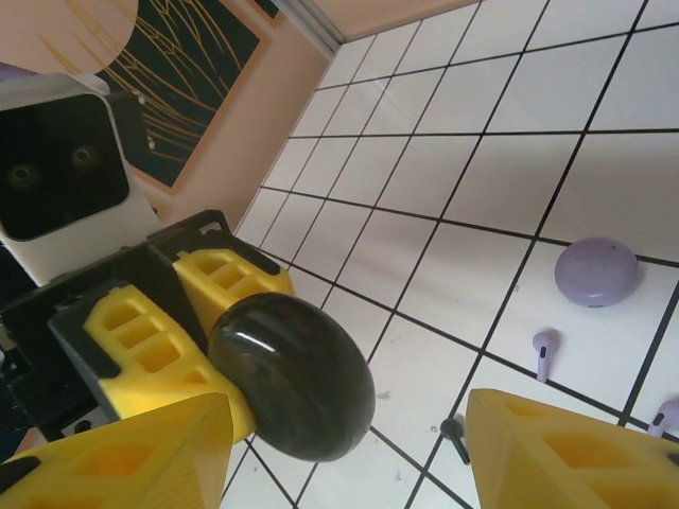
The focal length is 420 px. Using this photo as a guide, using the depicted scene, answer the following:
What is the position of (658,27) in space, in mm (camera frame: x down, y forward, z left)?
(-189, 339, -260)

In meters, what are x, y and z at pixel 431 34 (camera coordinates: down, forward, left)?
(-0.306, 0.567, -0.126)

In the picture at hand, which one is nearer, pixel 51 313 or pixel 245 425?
pixel 245 425

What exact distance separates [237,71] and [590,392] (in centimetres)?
71.0

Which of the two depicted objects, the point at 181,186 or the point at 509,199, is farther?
the point at 181,186

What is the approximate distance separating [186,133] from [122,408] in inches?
26.71

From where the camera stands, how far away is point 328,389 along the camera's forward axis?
9.8 cm

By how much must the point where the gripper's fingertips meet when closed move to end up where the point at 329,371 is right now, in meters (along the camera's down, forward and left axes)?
(-0.008, 0.006, 0.004)

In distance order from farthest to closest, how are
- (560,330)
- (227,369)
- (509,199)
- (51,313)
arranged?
1. (509,199)
2. (560,330)
3. (51,313)
4. (227,369)

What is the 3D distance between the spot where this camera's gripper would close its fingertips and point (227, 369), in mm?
35

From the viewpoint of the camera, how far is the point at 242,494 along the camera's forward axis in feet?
1.421

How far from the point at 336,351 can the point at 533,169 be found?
1.072 feet

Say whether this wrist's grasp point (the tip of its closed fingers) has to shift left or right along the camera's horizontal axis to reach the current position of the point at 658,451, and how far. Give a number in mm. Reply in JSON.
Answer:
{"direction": "right", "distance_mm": 47}

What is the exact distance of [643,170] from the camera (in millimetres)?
298

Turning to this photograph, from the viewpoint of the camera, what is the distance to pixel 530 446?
0.065 m

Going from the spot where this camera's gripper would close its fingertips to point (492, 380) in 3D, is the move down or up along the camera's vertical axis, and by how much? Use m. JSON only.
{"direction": "down", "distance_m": 0.055}

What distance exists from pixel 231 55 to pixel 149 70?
0.142m

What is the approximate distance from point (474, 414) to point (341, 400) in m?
0.031

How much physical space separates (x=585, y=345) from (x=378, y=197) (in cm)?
27.9

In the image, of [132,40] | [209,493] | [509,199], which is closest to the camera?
[209,493]

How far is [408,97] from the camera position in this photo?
53.8 centimetres

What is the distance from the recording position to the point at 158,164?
69.0 centimetres

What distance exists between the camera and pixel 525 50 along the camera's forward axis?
0.432 m

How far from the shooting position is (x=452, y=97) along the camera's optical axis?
480 mm

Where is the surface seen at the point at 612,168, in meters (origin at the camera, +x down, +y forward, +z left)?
(-0.069, 0.314, -0.207)

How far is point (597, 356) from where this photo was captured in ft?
0.877
